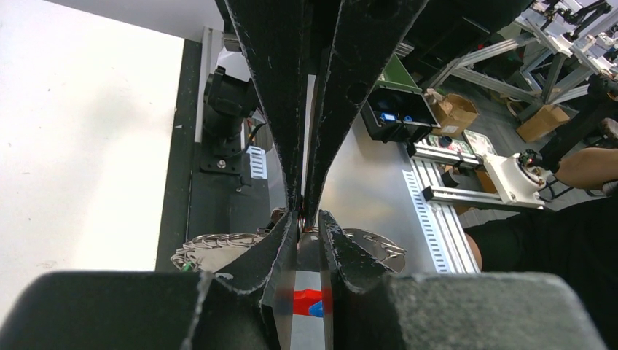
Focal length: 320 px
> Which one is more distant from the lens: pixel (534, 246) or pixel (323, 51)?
pixel (534, 246)
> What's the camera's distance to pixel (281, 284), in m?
0.082m
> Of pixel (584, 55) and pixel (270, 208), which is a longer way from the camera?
pixel (584, 55)
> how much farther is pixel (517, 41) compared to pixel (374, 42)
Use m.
2.614m
